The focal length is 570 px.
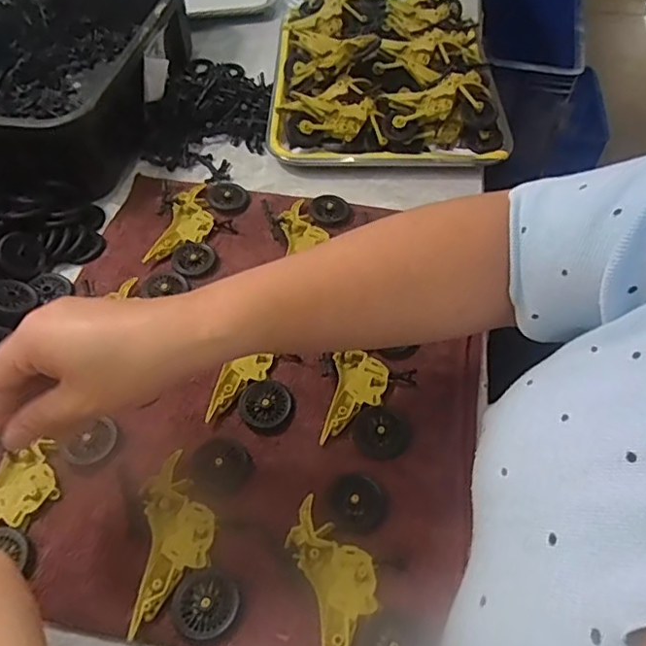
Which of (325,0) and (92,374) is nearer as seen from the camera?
(92,374)

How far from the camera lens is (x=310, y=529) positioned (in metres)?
0.36

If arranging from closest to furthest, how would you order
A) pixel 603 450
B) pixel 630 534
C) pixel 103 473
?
pixel 630 534 < pixel 603 450 < pixel 103 473

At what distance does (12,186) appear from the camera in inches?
22.03

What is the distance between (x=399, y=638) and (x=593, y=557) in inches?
5.81

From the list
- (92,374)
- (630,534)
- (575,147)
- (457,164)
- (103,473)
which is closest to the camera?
(630,534)

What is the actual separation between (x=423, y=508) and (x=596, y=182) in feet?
0.74

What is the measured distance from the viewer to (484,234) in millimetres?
326

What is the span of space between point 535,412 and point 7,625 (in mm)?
253

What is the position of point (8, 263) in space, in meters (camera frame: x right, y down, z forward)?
(-0.260, -0.050, 0.490)

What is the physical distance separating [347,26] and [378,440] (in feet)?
1.83

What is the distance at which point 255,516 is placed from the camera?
372 millimetres

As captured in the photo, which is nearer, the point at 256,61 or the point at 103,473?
the point at 103,473

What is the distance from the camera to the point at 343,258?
311 millimetres

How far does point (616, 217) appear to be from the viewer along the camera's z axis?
0.27 m

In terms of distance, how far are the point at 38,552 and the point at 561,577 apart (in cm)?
30.6

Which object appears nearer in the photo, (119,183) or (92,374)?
(92,374)

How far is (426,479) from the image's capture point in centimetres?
38.6

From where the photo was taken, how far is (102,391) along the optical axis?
0.29 m

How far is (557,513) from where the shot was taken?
247 mm

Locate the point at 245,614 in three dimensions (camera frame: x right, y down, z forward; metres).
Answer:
(-0.044, 0.167, 0.340)

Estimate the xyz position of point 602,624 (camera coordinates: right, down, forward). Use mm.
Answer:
(104, 111, 211)

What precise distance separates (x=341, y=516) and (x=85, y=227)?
0.35 m
